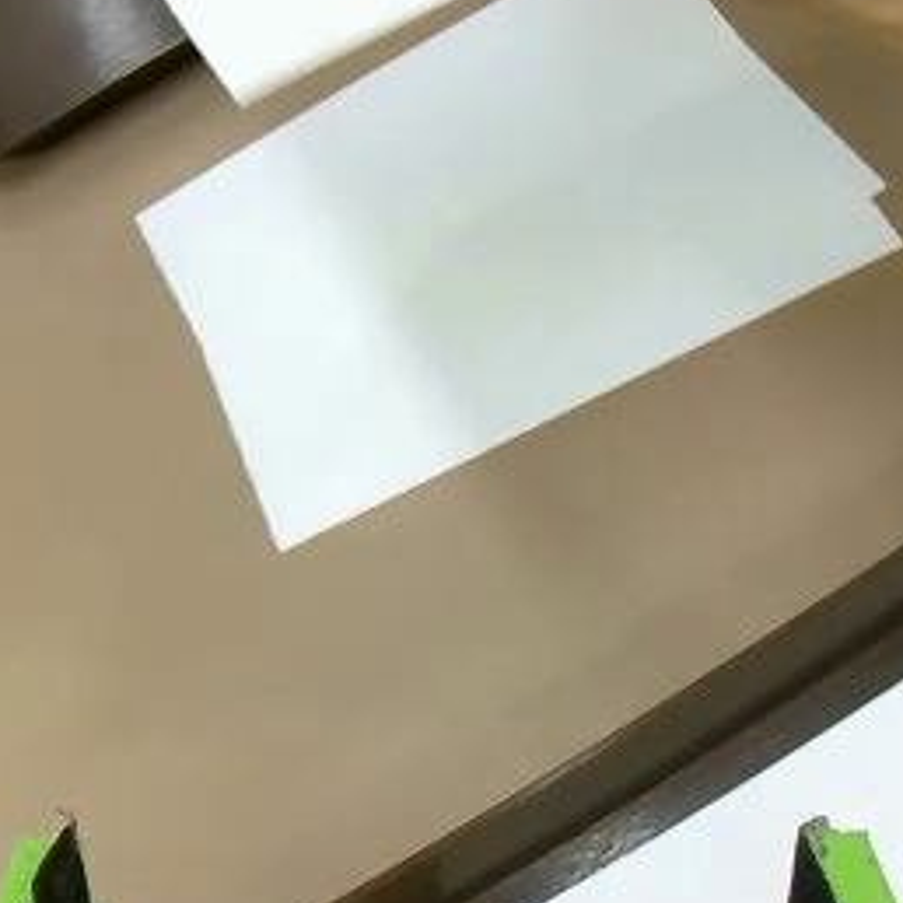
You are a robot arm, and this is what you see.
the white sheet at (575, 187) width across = 29.4 centimeters
